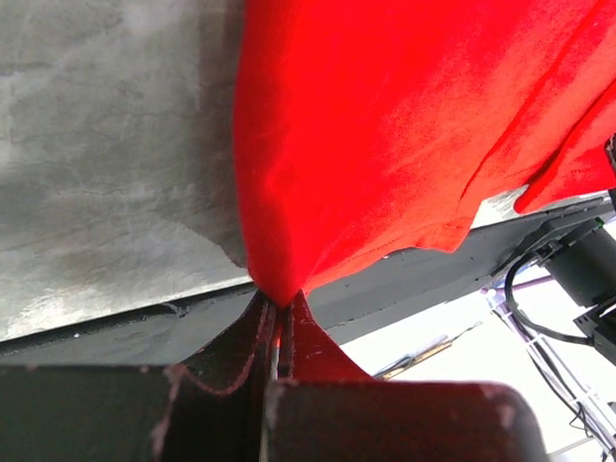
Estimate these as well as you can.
> camera to pixel x=126, y=311 distance pls
Roughly 13.3 cm.
> How far apart, point to point, are pixel x=87, y=330 and pixel x=271, y=185?
Roughly 7.2 cm.
> Estimate the camera's range to pixel x=575, y=46.
Roughly 13.0 cm.
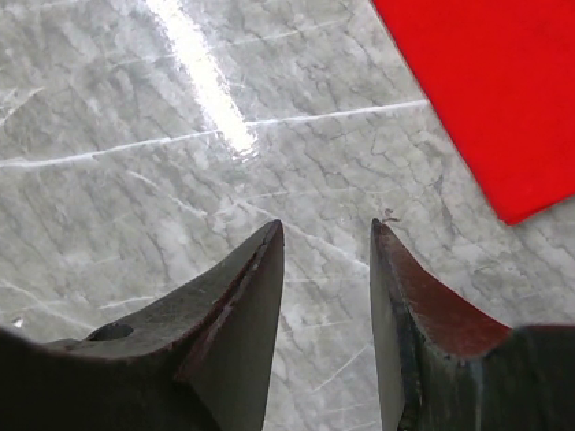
> camera to pixel x=519, y=218 distance pls
Roughly 21.6 cm.
> How far apart, point to point, are pixel x=425, y=18 and pixel x=448, y=173?
Roughly 6.8 cm.
> Estimate the camera's range to pixel x=86, y=26.
Roughly 27.3 cm.
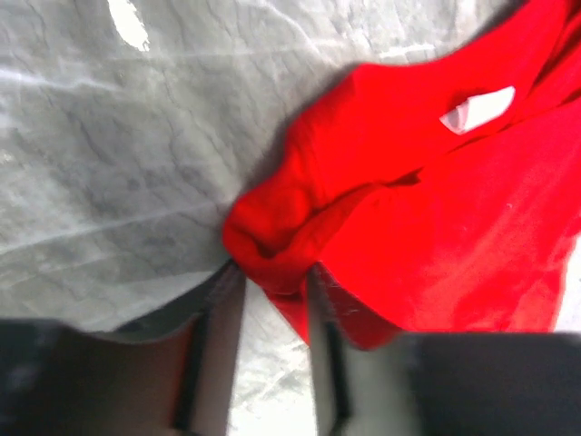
> camera to pixel x=339, y=382 distance pls
Roughly 6.3 cm.
> How far apart, point to point, are pixel x=419, y=128 and pixel x=370, y=220?
Roughly 4.7 cm.
> Estimate the camera's range to pixel x=115, y=210.
Roughly 11.6 cm.
